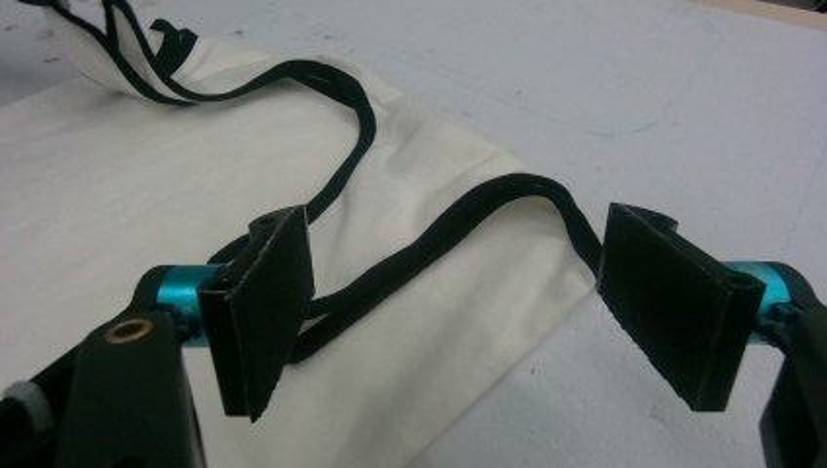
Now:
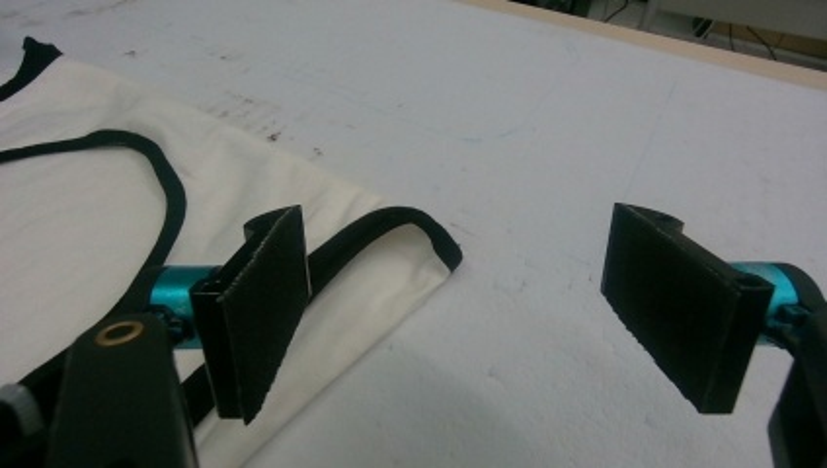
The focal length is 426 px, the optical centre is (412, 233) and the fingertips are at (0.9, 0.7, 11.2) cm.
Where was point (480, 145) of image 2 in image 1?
[615, 139]
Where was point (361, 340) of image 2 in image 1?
[502, 359]
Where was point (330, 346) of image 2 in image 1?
[471, 363]
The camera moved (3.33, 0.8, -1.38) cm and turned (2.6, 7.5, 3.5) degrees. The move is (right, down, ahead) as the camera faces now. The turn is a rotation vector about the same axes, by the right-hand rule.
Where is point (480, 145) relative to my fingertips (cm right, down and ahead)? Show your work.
Same point in image 1: (615, 139)
Lens distortion: small
Without the rotation = (615, 139) rotated by (-2.6, -7.5, -3.5) degrees = (544, 153)
Parallax in x = 544 - 480 = 64 px
Pixels from centre = 544 - 412 = 132 px
Depth = (focal length * move right - pixels from centre * move ahead) / parallax = (426 * 3.33 - 132 * (-1.38)) / 64 = (1418.58 - (-182.16)) / 64 = 1600.74 / 64 = 25.0 cm
Right of the camera = (x - centre x) * depth / focal length = (480 - 412) * 25.0 / 426 = 4.0 cm
Down from the camera = (y - centre y) * depth / focal length = (145 - 233) * 25.0 / 426 = -5.2 cm
Offset = (right, down, depth) - fingertips = (4.0, -5.2, 25.0) - (0.9, 0.7, 11.2) = (3.1, -5.9, 13.8) cm
Would the fingertips close on that exact spot? no
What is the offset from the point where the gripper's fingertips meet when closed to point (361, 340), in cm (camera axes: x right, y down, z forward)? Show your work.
Same point in image 1: (502, 359)
Lens distortion: small
Without the rotation = (502, 359) rotated by (-2.6, -7.5, -3.5) degrees = (454, 374)
Parallax in x = 454 - 361 = 93 px
Pixels from centre = 454 - 412 = 42 px
Depth = (focal length * move right - pixels from centre * move ahead) / parallax = (426 * 3.33 - 42 * (-1.38)) / 93 = (1418.58 - (-57.96)) / 93 = 1476.54 / 93 = 15.9 cm
Right of the camera = (x - centre x) * depth / focal length = (361 - 412) * 15.9 / 426 = -1.9 cm
Down from the camera = (y - centre y) * depth / focal length = (340 - 233) * 15.9 / 426 = 4.0 cm
Offset = (right, down, depth) - fingertips = (-1.9, 4.0, 15.9) - (0.9, 0.7, 11.2) = (-2.8, 3.3, 4.7) cm
Would the fingertips close on that exact spot? no
